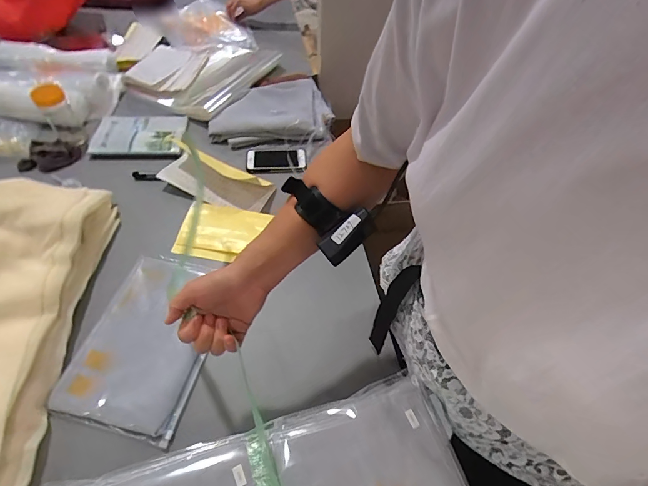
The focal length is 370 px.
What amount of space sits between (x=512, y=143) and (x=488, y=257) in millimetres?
73

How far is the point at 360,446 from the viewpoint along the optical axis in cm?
42.3

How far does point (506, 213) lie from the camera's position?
20.9 centimetres

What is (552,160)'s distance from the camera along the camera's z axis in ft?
0.580

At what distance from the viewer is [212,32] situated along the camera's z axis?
1.189m

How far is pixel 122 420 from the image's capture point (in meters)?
0.544

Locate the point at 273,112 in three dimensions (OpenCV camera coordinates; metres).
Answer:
(-0.124, -0.321, 0.914)

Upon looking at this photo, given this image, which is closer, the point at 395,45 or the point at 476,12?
the point at 476,12

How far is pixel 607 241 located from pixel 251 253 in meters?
0.352

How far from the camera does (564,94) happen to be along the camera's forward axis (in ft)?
0.535

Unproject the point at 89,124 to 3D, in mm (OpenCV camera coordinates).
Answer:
(-559, -282, 888)

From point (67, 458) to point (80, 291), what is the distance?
0.253 meters

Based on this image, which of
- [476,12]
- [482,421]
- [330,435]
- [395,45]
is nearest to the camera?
[476,12]

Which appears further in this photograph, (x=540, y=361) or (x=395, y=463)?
(x=395, y=463)

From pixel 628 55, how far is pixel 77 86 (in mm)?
1034

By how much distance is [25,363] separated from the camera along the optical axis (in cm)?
54.3

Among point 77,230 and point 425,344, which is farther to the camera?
point 77,230

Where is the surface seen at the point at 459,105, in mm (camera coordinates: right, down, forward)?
(87, -88, 239)

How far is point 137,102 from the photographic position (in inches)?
36.27

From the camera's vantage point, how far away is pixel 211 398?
0.614 meters

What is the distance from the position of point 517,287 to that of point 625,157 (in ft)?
0.310

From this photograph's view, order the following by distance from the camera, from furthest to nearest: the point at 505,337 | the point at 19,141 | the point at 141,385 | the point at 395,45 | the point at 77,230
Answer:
the point at 19,141 > the point at 77,230 > the point at 141,385 > the point at 395,45 > the point at 505,337

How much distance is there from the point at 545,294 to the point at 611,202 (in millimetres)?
65
